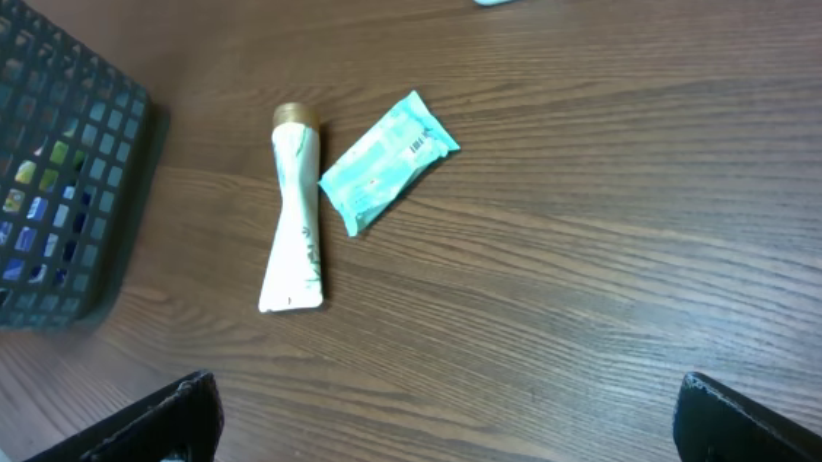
how far left-right is the glossy green tea packet seen at (408,140) relative to the hand
Options: left 3.6 centimetres | right 3.6 centimetres
left 3.6 centimetres
How far ahead of your fingertips is the glossy green tea packet seen at (408,140), counting only the way the gripper faces?
Options: 35.9 centimetres | 19.9 centimetres | 64.7 centimetres
35.9 centimetres
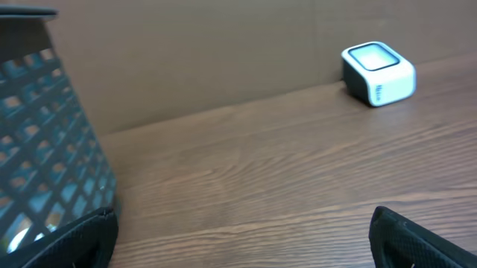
how far left-right is the grey basket seen at (58,181) relative to the hand
Options: left 17.2 centimetres | right 17.2 centimetres
left 17.2 centimetres
How far ahead of your fingertips is the grey basket seen at (58,181), counting only the way the gripper faces?
Options: 11.4 centimetres | 18.5 centimetres | 4.4 centimetres | 7.1 centimetres
11.4 centimetres
